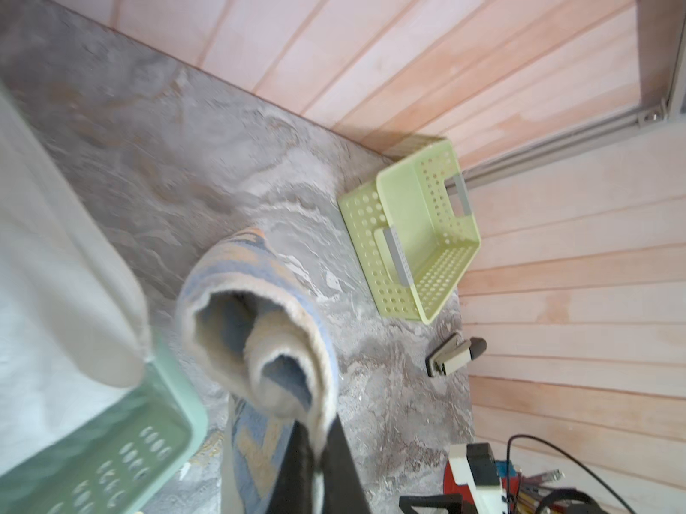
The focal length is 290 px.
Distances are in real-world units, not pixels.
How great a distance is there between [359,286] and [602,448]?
58.3 centimetres

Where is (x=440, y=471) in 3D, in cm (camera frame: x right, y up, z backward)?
(17.7, -37.0, -54.1)

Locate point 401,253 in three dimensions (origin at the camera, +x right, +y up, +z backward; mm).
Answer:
(75, 3, -388)

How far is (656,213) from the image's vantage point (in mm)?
555

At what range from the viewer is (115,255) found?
154 mm

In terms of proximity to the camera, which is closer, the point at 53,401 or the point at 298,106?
the point at 53,401

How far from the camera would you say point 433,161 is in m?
0.596

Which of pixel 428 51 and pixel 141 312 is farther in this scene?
pixel 428 51

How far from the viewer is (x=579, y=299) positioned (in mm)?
621

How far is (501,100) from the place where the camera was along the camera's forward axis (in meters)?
0.481

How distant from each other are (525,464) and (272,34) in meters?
0.891

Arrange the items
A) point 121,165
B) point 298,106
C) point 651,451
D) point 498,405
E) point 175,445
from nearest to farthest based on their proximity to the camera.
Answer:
point 175,445 < point 121,165 < point 298,106 < point 651,451 < point 498,405

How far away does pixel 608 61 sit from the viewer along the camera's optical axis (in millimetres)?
432

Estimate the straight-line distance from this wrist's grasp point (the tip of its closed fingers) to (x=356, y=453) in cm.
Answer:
35.9

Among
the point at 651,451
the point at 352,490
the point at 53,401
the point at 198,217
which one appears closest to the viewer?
the point at 352,490

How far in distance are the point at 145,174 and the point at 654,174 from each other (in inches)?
30.80

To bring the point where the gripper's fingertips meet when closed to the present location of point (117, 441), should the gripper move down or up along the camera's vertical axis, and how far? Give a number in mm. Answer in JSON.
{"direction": "down", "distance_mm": 82}

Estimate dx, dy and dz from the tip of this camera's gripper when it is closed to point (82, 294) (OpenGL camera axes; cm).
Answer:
(-12.5, 3.5, -4.4)

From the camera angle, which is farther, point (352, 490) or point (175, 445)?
point (175, 445)

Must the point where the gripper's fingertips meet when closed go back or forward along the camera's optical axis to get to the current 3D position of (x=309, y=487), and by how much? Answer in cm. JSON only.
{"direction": "back", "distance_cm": 2.7}

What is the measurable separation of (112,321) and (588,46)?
1.877 feet

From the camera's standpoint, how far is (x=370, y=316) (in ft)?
1.492

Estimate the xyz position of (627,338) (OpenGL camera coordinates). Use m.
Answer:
(0.519, -0.141, -0.578)

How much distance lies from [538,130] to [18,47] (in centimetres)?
73.3

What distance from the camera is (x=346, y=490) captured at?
63 mm

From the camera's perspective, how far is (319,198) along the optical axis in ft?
1.344

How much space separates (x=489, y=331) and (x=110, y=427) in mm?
743
